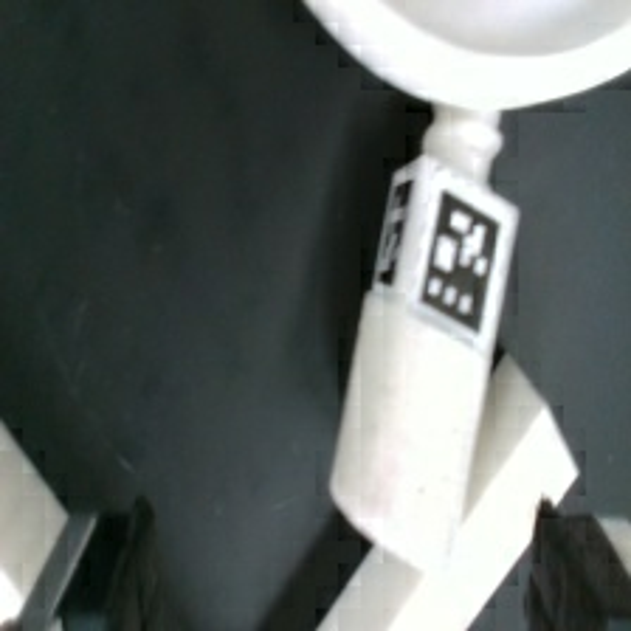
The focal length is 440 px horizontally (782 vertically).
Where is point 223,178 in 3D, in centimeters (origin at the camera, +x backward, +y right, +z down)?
(-16.1, -3.5, -2.7)

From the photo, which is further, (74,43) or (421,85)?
(74,43)

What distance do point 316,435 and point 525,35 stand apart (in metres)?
0.11

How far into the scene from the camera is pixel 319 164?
162 millimetres

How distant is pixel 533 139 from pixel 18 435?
205 millimetres

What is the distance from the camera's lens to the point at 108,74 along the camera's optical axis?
153 mm

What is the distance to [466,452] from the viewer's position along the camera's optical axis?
140 millimetres

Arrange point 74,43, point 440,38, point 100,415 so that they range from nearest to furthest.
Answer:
point 440,38, point 74,43, point 100,415

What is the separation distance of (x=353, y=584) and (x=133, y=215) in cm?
11.9

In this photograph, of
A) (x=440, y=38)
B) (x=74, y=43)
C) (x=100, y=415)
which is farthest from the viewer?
(x=100, y=415)

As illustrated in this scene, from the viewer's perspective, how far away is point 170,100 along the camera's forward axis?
15.5 cm

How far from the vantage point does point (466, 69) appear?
0.396 feet

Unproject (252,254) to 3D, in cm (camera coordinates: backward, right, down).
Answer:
(-16.6, -2.5, -1.2)

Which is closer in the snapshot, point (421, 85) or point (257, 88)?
point (421, 85)

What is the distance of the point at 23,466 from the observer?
16.9cm

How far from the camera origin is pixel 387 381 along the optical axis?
13.8 cm

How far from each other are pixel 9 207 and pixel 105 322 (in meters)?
0.04

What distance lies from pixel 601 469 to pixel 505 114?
3.82 inches

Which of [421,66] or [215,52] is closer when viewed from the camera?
[421,66]

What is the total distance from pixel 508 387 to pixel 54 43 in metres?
0.17

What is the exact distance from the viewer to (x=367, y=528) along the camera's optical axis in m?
0.14

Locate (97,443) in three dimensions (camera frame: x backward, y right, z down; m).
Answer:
(-0.173, -0.086, 0.029)

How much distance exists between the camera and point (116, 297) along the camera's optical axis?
0.541 ft
